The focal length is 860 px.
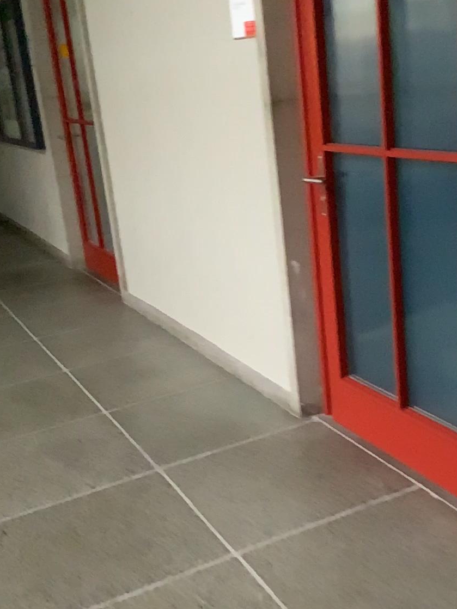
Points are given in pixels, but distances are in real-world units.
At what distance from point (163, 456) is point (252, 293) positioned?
0.84 metres

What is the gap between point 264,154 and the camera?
11.0ft

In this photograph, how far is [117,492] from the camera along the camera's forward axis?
10.1 ft

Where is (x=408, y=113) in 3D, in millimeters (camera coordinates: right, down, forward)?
(855, -911, 4085)

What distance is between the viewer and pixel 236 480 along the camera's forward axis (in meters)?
3.05

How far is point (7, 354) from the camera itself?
471 cm

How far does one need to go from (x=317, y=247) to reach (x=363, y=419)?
2.18 ft

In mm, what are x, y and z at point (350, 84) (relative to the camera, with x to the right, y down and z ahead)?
(542, -975, 3818)

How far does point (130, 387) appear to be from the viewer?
4058 mm

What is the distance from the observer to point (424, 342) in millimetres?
3173

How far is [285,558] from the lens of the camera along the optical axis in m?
2.55

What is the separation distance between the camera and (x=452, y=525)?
2.60 metres

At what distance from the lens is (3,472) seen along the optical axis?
3334 mm

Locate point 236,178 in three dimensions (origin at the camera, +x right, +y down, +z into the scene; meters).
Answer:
(0.03, -0.53, 3.64)
